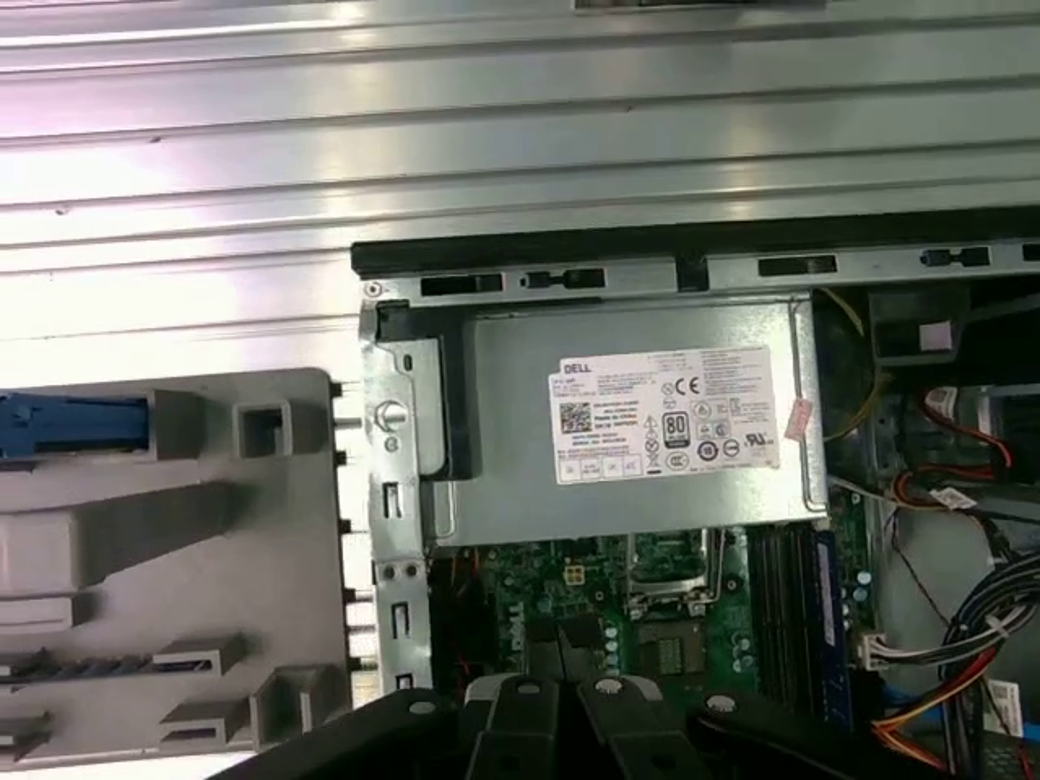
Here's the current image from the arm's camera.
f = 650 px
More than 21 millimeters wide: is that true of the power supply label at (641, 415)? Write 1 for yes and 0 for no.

1

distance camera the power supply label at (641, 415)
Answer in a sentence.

The range from the camera to the power supply label at (641, 415) is 221 millimeters.

